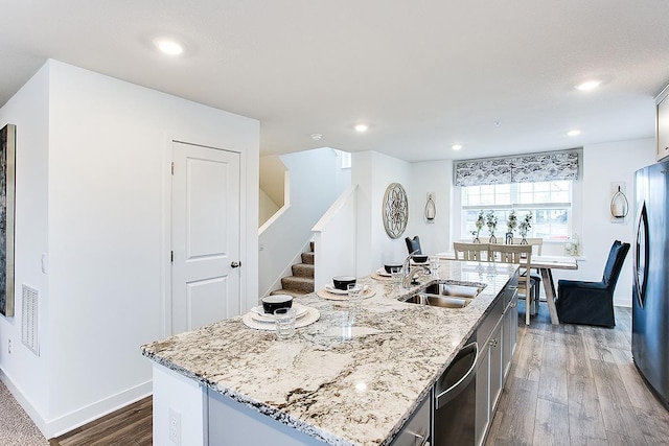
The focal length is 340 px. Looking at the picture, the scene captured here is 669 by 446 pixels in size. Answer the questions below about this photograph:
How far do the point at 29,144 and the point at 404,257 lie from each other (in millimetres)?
5048

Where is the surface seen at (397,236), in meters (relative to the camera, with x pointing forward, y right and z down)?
(5.82, 1.07, 0.23)

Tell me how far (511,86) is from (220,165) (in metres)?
2.45

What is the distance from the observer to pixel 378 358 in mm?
1064

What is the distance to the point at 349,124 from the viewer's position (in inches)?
144

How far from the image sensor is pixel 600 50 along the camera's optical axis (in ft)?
6.66

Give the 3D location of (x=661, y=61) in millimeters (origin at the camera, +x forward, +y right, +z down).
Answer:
(2176, 2068, -1026)

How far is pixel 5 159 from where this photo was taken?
8.50ft

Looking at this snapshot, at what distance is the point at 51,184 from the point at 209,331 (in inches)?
63.2

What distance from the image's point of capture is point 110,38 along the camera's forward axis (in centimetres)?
186

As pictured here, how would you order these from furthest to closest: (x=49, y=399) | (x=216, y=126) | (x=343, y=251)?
(x=343, y=251)
(x=216, y=126)
(x=49, y=399)

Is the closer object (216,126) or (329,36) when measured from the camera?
(329,36)

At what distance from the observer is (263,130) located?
3.82 m

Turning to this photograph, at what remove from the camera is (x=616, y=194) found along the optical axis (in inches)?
186

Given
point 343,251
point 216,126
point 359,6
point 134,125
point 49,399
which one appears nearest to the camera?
point 359,6

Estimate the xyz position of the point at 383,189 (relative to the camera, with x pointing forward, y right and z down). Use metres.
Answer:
(5.37, 0.76, -0.52)

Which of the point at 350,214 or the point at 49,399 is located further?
the point at 350,214

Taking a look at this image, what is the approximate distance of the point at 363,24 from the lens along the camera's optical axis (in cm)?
175

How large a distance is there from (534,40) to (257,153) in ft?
8.00

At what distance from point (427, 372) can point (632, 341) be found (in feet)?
10.4

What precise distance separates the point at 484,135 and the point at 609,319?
8.50ft

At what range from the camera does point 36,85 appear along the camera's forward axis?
7.48ft

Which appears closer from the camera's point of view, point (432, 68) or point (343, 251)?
point (432, 68)
